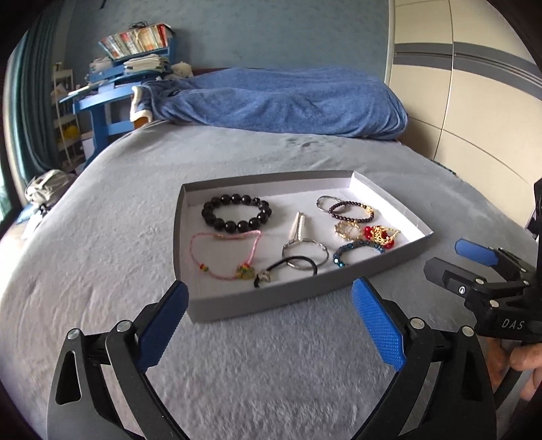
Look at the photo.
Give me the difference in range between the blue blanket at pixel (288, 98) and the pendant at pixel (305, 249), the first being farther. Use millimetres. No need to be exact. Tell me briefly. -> Around 606 millimeters deeper.
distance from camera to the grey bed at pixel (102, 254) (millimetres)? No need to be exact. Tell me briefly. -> The camera is 188 millimeters from the grey bed at pixel (102, 254).
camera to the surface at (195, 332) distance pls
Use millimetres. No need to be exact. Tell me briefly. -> The camera is 140 millimeters from the surface at (195, 332).
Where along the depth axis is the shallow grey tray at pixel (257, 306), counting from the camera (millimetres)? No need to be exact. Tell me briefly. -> That's 152 millimeters.
